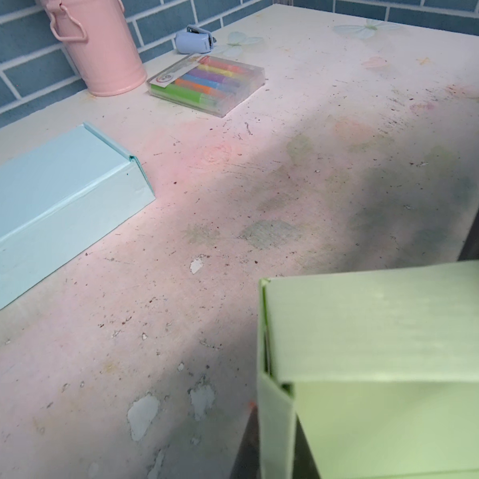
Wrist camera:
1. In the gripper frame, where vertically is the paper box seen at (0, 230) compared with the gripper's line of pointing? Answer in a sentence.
Viewed through the wrist-mounted camera, the paper box seen at (0, 230) is displaced vertically from the gripper's boresight by 0.7 in up.
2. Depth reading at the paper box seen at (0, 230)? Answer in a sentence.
Along the camera's viewing axis, the paper box seen at (0, 230) is 7.8 in out.
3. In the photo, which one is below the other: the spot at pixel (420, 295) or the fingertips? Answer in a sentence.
In the photo, the fingertips are below the spot at pixel (420, 295).
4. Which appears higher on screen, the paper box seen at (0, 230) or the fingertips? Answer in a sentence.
In the photo, the paper box seen at (0, 230) appears higher than the fingertips.
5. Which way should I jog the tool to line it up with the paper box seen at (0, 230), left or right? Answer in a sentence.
With respect to the fingers, the paper box seen at (0, 230) is located on the left.
